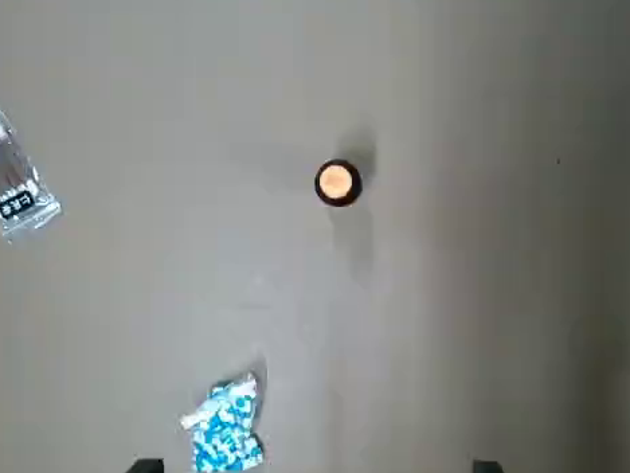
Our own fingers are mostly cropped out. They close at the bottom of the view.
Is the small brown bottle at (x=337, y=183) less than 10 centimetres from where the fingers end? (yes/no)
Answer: No
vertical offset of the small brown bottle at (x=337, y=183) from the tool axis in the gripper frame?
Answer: 11.4 centimetres up
